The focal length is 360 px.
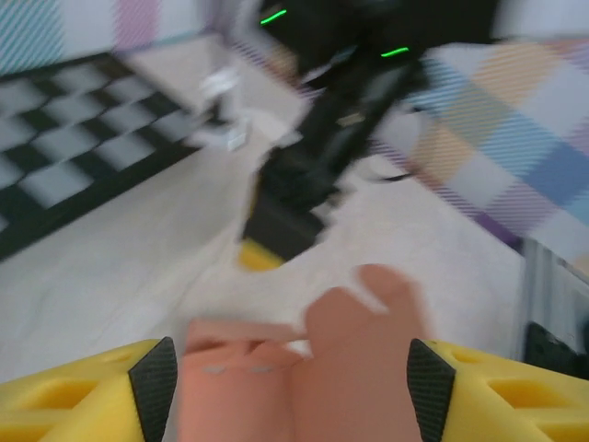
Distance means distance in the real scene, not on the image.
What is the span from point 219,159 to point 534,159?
0.520 meters

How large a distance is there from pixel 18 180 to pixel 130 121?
0.140 meters

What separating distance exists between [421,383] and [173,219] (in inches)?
14.35

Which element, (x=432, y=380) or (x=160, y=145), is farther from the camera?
(x=160, y=145)

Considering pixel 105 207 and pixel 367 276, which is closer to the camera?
pixel 367 276

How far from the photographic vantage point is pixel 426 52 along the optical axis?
23.3 cm

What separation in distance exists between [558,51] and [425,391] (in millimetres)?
630

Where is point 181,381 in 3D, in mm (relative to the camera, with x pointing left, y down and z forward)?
(92, 137, 309)

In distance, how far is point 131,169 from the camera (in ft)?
1.275

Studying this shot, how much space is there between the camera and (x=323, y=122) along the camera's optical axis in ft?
0.868

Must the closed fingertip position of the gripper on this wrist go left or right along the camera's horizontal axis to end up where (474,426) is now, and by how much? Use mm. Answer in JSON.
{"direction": "right", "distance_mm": 32}

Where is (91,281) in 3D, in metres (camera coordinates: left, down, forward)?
(0.184, 0.055, 0.333)

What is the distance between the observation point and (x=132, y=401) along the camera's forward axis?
0.228ft

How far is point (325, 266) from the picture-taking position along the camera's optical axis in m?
0.449

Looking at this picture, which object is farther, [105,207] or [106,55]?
[106,55]

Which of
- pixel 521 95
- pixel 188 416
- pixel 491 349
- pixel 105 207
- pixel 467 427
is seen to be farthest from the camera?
pixel 521 95

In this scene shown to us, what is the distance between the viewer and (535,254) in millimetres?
641

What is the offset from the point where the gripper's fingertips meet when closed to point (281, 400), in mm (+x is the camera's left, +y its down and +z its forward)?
(8, 128, 237)

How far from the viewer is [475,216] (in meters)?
0.705

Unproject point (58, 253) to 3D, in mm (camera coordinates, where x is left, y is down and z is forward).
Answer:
(218, 30, 338)

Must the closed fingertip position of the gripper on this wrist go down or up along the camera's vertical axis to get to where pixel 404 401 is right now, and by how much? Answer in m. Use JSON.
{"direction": "down", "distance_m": 0.075}

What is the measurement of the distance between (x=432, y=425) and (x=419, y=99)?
2.162 ft

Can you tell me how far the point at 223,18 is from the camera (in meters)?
0.730

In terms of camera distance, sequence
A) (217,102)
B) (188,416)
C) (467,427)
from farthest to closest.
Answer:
(188,416)
(217,102)
(467,427)

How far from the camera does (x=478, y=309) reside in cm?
50.0

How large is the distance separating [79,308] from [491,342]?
486 millimetres

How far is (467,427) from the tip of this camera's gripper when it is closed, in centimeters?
4.2
